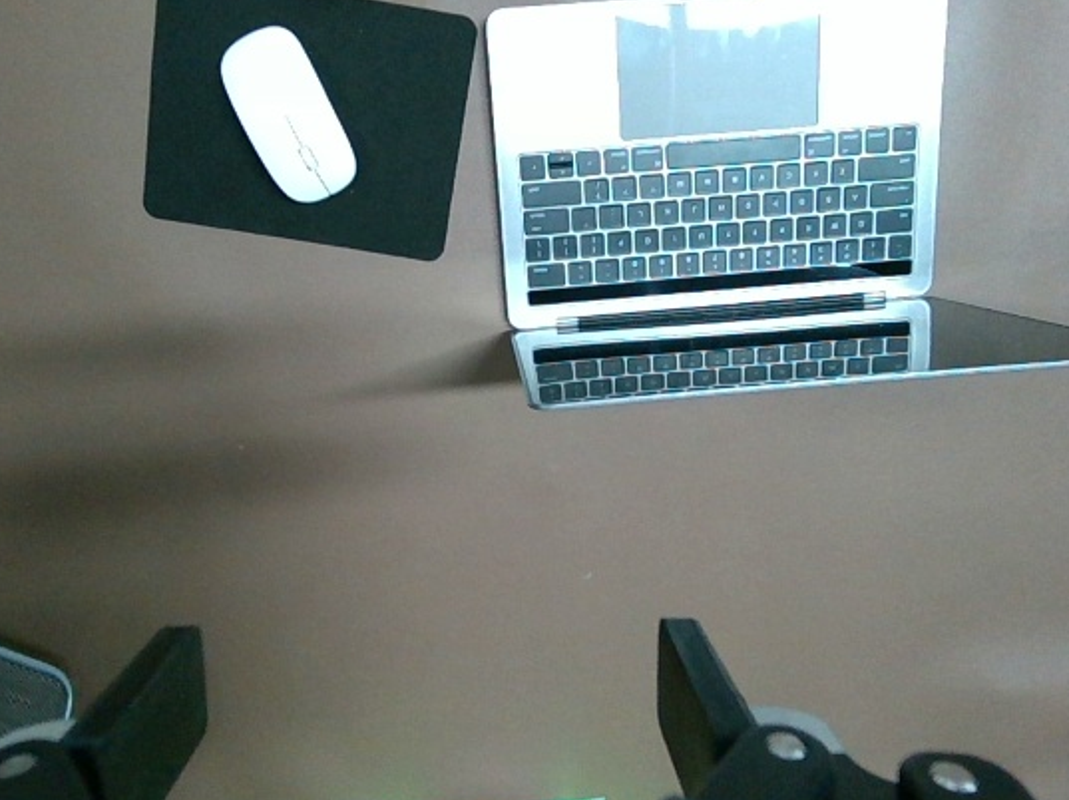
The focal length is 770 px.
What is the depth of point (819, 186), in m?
0.526
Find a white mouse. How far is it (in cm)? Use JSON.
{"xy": [271, 82], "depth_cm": 48.5}
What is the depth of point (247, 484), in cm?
57.0
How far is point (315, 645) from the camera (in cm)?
60.3
